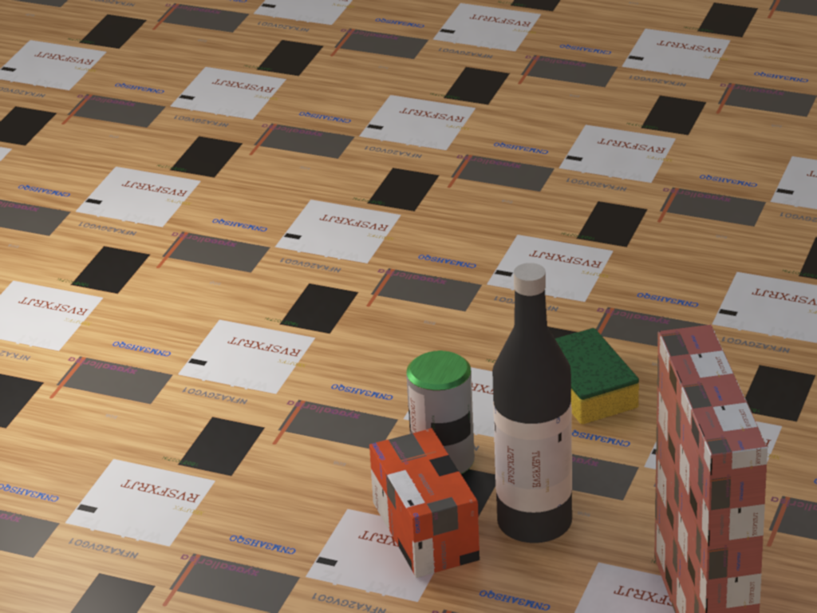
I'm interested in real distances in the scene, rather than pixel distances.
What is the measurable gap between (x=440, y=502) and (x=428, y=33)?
3.610ft

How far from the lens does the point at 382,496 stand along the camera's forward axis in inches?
94.98

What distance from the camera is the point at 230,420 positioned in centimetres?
258.4

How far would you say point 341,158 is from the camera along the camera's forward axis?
118.88 inches

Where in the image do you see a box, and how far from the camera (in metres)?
(707, 479), 2.084 metres

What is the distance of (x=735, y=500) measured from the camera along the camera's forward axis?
2.09m

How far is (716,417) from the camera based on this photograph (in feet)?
6.89

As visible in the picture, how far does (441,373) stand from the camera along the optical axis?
7.975ft

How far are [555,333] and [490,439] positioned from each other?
204mm

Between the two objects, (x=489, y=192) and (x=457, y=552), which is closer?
(x=457, y=552)

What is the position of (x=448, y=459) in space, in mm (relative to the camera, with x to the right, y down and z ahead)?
(40, 152, 2387)

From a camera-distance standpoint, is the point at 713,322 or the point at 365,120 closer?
the point at 713,322

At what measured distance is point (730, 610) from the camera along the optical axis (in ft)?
7.10

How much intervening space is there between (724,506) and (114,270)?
3.249 feet

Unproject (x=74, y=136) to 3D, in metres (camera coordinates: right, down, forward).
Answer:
(-0.430, -0.219, 3.094)

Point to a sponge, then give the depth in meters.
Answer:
(597, 377), 2.551 meters

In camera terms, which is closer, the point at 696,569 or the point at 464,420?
the point at 696,569

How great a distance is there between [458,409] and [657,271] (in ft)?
1.45

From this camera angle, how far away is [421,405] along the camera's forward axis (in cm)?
243.3
